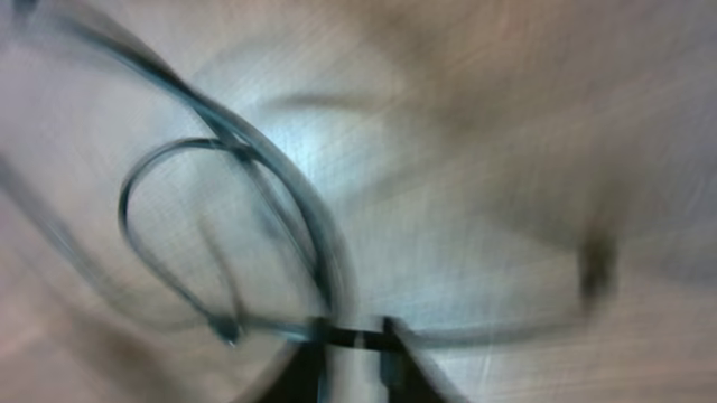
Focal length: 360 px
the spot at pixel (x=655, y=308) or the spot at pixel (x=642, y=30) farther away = the spot at pixel (x=655, y=308)
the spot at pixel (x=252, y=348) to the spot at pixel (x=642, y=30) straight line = 21.8 centimetres
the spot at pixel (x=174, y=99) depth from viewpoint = 16.3 centimetres
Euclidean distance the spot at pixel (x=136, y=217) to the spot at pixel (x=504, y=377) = 20.4 centimetres
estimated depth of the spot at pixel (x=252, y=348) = 20.7 centimetres
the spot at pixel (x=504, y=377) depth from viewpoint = 14.9 centimetres
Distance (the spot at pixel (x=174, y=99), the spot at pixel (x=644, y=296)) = 19.7 centimetres
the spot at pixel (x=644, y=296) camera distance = 11.7 centimetres
